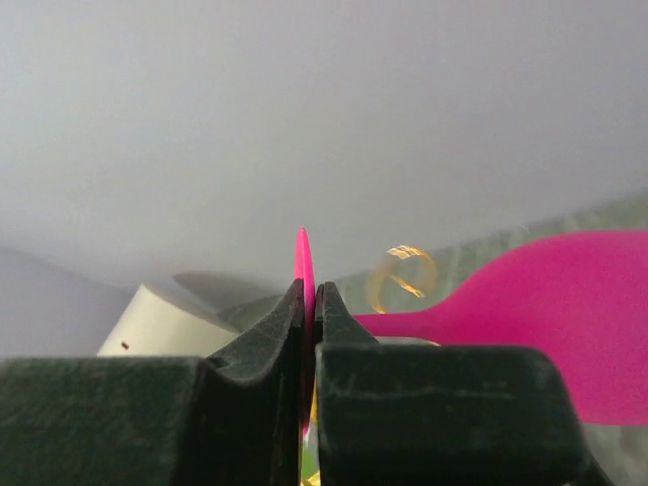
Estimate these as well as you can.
Depth to the spot at pixel (x=550, y=17), please. Round it. Reply in plain English.
It's 32 centimetres away.
Depth estimate for the spot at pixel (x=568, y=197), please. Round it. Reply in plain English.
Approximately 51 centimetres.
Distance of the spot at pixel (x=600, y=216) relative to the spot at pixel (x=200, y=177)? Round it. Reply in plain English.
Straight line: 54 centimetres.
Which is more close to camera, the spot at pixel (x=494, y=363) or the spot at pixel (x=600, y=216)? Reply in plain English.
The spot at pixel (x=494, y=363) is closest.
In terms of distance to the camera, which is greater: the spot at pixel (x=67, y=355) or the spot at pixel (x=285, y=170)? Reply in plain English.
The spot at pixel (x=67, y=355) is farther.
How far does the spot at pixel (x=200, y=177) lie from the point of view of this shot? Round it. Reply in plain English.
Around 58 centimetres.
